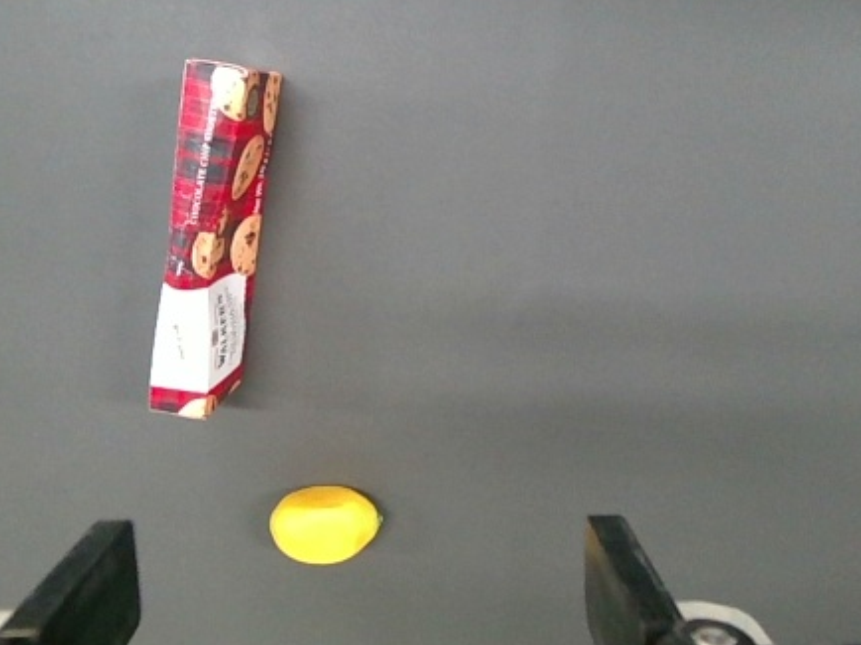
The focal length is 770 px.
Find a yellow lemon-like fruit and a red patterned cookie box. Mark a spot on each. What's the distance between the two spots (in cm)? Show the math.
Yellow lemon-like fruit: at (320, 522), depth: about 57.2 cm
Red patterned cookie box: at (229, 110), depth: about 47.0 cm
Difference across the image: about 28.9 cm
Depth difference = 57.2 - 47.0 = 10.2 cm
Distance = sqrt(difference across the image^2 + depth difference^2) = sqrt(28.9^2 + 10.2^2) = 30.6 cm
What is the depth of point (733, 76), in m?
0.55
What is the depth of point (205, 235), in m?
0.49
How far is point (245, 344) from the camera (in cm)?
58.2
